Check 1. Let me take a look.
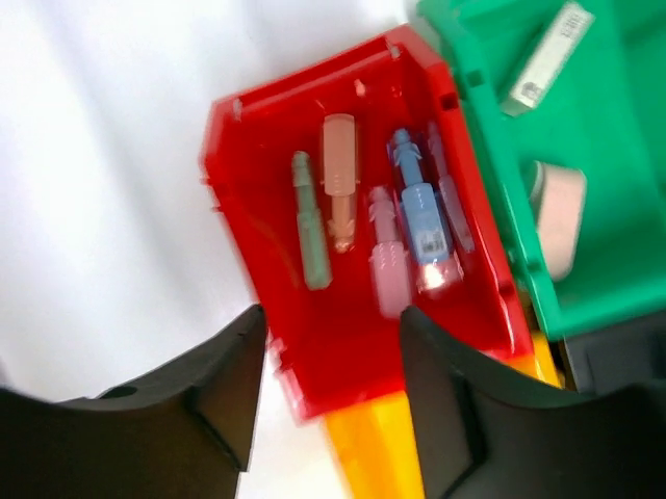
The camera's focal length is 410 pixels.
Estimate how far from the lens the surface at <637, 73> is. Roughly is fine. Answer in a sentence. The depth of the surface at <637, 73> is 229 mm.
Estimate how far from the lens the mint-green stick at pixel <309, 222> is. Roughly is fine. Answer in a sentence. Seen from the camera, the mint-green stick at pixel <309, 222> lies at a depth of 248 mm.
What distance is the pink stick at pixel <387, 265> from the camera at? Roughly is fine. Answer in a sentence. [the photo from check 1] From the lens, the pink stick at pixel <387, 265> is about 254 mm away.
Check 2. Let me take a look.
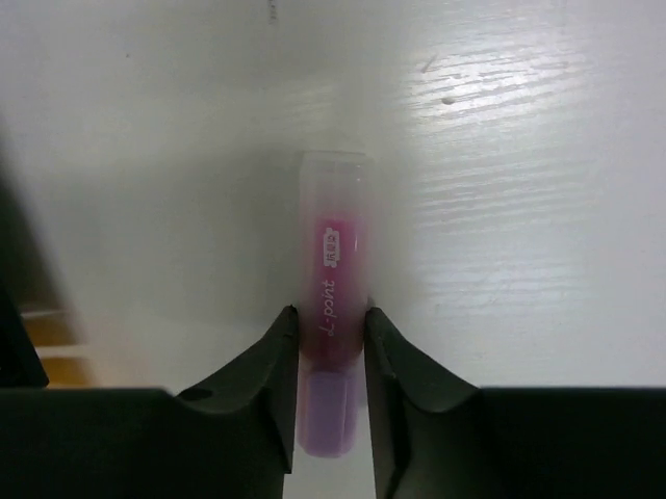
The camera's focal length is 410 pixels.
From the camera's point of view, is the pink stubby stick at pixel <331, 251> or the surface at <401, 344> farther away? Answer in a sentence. Checking the surface at <401, 344> against the pink stubby stick at pixel <331, 251>, the farther from the camera turns out to be the pink stubby stick at pixel <331, 251>.
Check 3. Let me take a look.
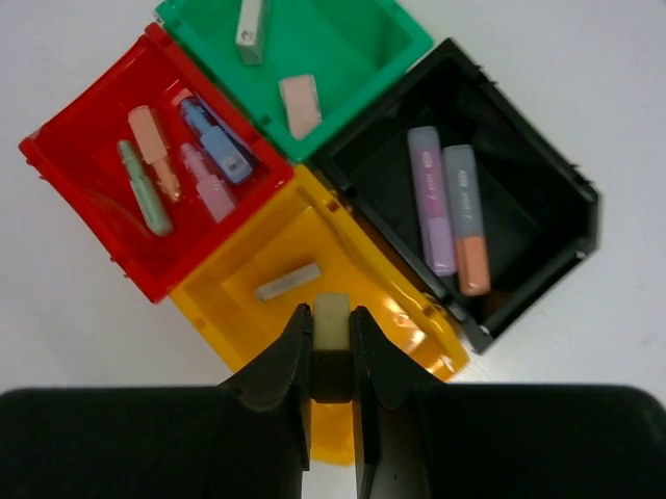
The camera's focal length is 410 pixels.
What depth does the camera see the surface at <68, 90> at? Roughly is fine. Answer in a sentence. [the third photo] The estimated depth of the surface at <68, 90> from the camera is 343 mm.
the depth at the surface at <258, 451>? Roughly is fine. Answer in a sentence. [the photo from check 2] As far as I can tell, the surface at <258, 451> is 62 mm from the camera.
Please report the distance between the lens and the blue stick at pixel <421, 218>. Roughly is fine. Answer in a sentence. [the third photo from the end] The camera is separated from the blue stick at pixel <421, 218> by 246 mm.
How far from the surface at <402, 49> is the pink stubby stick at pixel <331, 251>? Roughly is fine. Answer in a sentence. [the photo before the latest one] From the pink stubby stick at pixel <331, 251> to the surface at <402, 49> it is 62 mm.
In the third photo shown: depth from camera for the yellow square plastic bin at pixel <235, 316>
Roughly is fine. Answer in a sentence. The camera depth at the yellow square plastic bin at pixel <235, 316> is 304 mm.
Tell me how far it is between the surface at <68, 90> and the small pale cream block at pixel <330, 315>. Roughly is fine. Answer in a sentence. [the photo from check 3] The direct distance between the surface at <68, 90> and the small pale cream block at pixel <330, 315> works out to 351 mm.
